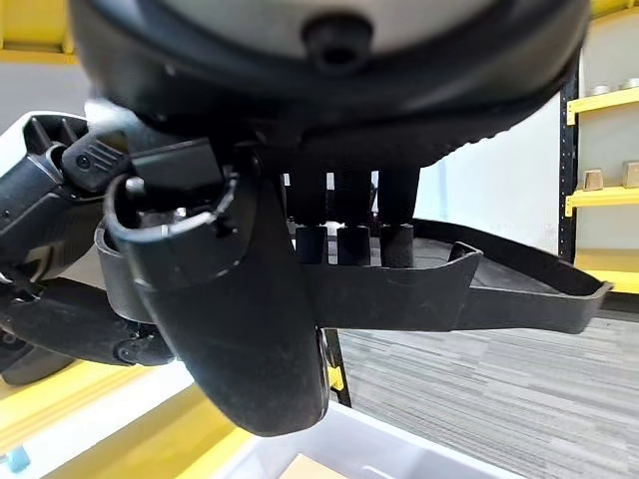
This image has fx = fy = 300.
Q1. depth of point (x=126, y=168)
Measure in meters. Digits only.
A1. 0.13

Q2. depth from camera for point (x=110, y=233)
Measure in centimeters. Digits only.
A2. 7

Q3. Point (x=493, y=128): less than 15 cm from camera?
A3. Yes.

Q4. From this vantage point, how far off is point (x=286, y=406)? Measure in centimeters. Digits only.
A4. 9

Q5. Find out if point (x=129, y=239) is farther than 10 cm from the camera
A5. No.

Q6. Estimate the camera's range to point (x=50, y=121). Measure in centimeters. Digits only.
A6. 15

